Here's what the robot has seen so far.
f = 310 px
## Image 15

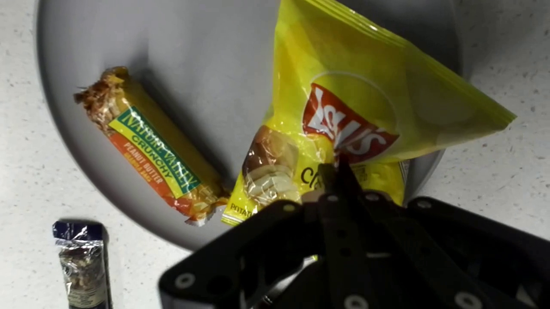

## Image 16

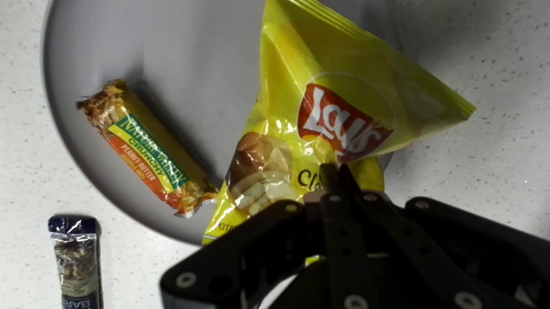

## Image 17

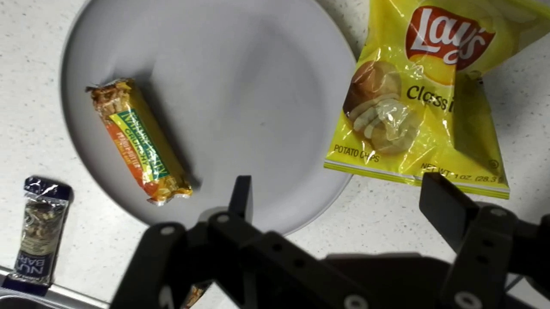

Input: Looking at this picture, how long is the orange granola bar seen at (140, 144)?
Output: 11.7cm.
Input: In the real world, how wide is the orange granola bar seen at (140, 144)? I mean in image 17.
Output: 4.2cm.
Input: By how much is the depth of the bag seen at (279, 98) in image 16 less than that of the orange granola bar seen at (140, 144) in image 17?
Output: 11.0cm.
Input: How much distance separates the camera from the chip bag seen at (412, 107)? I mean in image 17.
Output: 21.8cm.
